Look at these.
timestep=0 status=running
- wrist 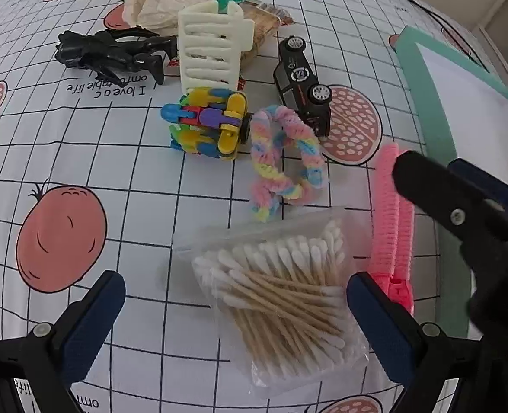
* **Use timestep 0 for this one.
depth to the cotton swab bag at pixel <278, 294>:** 114 mm
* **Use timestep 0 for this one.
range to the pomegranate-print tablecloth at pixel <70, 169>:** 139 mm
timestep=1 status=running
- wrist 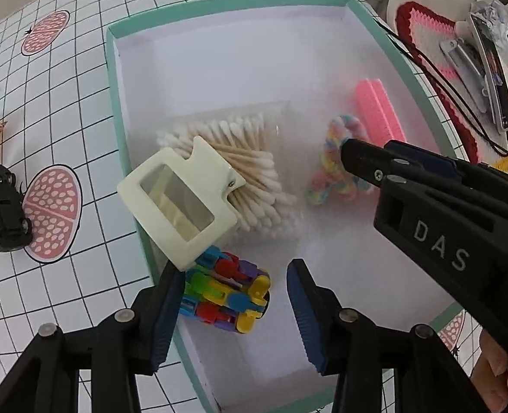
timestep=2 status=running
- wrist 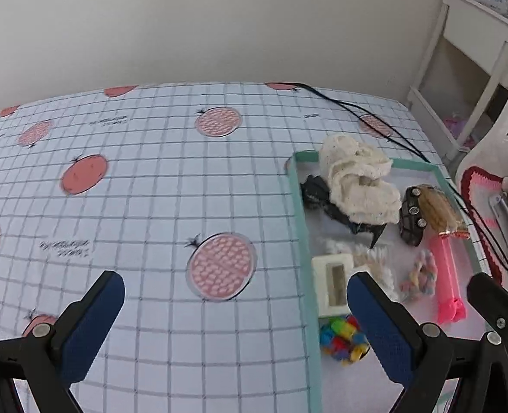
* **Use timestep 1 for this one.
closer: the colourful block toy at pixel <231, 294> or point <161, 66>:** the colourful block toy at pixel <231, 294>
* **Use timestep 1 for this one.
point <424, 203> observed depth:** 73 mm
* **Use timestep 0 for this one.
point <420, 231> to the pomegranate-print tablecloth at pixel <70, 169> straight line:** 226 mm
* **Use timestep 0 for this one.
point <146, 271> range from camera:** 130 mm
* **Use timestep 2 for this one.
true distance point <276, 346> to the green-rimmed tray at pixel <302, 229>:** 110 mm
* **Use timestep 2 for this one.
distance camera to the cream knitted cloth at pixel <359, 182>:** 250 mm
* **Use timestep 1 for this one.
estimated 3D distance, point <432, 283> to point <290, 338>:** 124 mm
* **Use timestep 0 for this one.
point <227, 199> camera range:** 145 mm
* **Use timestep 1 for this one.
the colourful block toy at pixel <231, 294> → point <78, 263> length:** 106 mm
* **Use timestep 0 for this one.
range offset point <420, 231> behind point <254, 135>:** 23 mm
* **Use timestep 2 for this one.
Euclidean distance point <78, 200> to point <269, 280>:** 237 mm
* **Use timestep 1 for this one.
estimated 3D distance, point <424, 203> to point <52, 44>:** 316 mm
